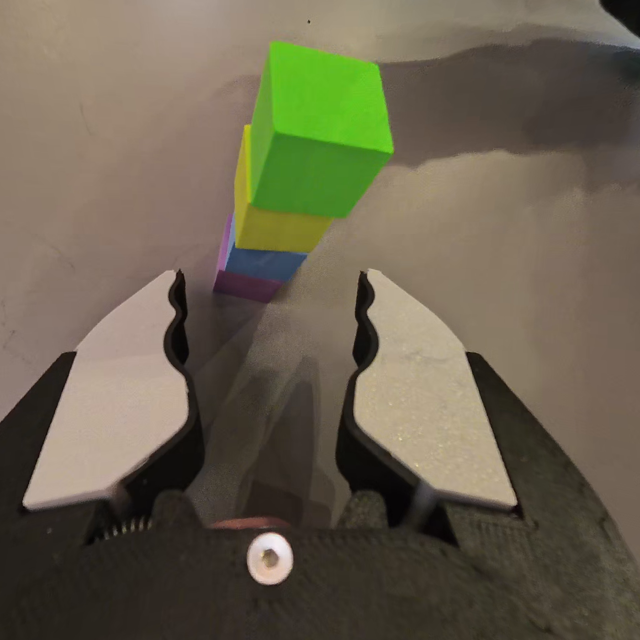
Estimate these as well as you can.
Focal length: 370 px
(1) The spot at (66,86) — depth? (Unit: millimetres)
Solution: 156 mm
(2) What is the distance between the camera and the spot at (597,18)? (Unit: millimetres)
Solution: 364 mm
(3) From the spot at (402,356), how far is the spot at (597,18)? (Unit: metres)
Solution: 0.461 m
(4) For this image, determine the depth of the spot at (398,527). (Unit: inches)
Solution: 2.9 in
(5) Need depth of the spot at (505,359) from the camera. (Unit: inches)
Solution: 8.1 in
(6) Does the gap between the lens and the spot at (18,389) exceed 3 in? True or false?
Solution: true
